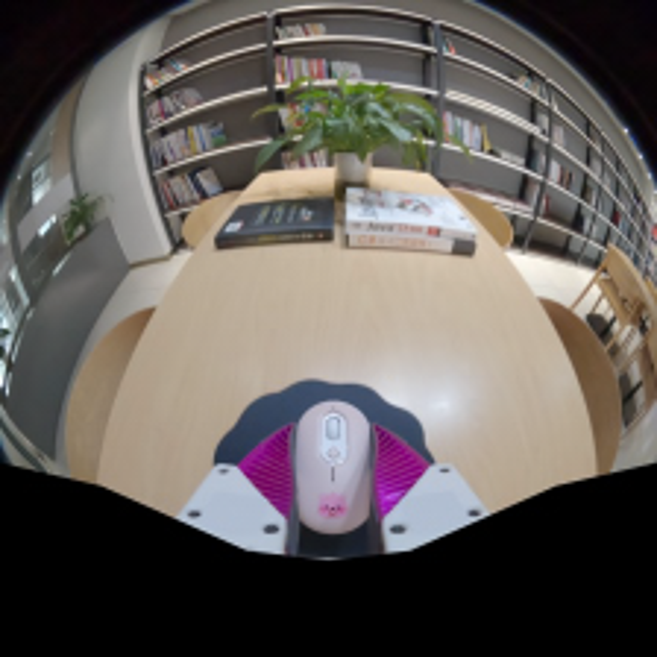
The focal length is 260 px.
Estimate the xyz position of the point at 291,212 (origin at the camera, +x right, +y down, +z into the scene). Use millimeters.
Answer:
(-81, -250, 516)

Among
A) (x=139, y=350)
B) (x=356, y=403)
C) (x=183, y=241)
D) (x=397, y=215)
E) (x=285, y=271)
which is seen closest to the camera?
(x=356, y=403)

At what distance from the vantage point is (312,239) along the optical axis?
1.560ft

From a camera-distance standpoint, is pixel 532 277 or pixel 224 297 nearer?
pixel 224 297

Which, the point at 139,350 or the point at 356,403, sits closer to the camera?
the point at 356,403

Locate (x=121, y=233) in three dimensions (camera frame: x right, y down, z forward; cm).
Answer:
(-198.9, -90.6, 169.9)

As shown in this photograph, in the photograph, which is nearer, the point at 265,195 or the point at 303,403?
the point at 303,403

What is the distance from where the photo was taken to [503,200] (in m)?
1.557

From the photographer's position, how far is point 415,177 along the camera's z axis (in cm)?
82.7

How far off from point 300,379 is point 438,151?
1.836 m

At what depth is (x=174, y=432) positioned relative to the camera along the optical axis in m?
0.240

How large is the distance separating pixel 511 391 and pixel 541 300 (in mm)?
314

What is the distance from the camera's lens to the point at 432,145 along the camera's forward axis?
4.580 feet

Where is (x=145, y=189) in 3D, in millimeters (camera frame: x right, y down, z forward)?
(-1512, -1139, 1441)

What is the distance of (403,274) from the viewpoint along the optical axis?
1.349 ft

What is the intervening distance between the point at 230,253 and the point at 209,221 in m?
0.461

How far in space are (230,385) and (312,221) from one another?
1.161 feet

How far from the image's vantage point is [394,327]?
33.5 cm

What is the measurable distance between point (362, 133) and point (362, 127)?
0.018 m

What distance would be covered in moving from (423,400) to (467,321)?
0.152m

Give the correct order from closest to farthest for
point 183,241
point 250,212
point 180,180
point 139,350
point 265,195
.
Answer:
point 139,350 → point 250,212 → point 265,195 → point 180,180 → point 183,241

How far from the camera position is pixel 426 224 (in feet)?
1.404

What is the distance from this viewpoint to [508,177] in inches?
63.40
